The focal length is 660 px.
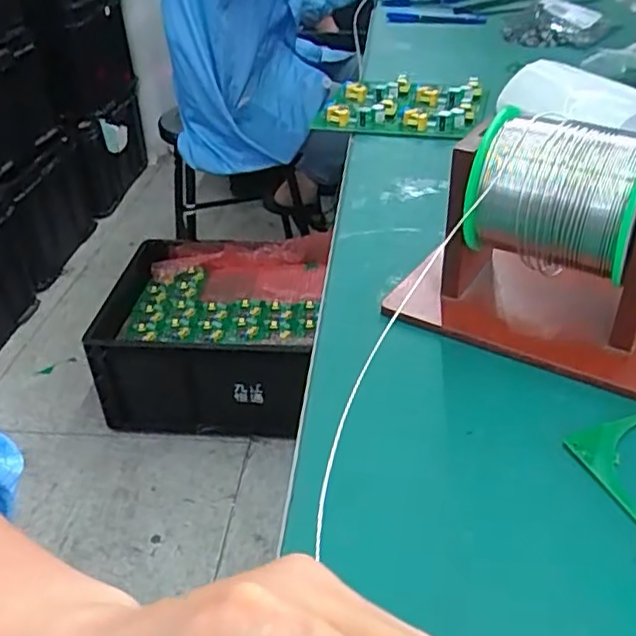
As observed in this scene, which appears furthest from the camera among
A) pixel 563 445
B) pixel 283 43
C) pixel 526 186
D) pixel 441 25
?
pixel 283 43

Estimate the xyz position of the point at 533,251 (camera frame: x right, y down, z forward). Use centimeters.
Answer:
(9.9, -3.1, 30.2)

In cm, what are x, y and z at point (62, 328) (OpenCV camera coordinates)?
(-60.7, 2.5, 156.5)

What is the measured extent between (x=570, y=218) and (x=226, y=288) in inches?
48.34

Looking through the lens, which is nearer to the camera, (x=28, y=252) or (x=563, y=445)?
(x=563, y=445)

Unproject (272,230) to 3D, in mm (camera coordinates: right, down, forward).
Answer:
(-138, -265, 1991)

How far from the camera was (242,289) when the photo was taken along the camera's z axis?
1468 millimetres

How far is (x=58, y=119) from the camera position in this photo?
5.999 ft

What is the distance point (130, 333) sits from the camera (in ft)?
4.191

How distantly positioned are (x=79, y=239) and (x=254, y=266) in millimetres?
794

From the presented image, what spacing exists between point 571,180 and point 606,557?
15.3 cm

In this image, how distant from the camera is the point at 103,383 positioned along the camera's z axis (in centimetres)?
127.4

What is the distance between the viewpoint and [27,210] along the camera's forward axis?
172.5cm

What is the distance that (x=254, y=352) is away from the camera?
115.9 centimetres

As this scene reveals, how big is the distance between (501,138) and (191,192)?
4.201 ft

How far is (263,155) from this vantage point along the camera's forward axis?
134.7 cm

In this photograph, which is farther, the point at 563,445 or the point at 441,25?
the point at 441,25

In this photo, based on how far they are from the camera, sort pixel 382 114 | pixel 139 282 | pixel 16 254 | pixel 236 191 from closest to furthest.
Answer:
pixel 382 114, pixel 139 282, pixel 16 254, pixel 236 191

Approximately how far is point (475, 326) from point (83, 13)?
73.94 inches

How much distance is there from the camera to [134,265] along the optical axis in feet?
4.871

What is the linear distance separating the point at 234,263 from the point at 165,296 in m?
0.165

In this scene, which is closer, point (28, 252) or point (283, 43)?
point (283, 43)

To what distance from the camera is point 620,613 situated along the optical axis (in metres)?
0.208
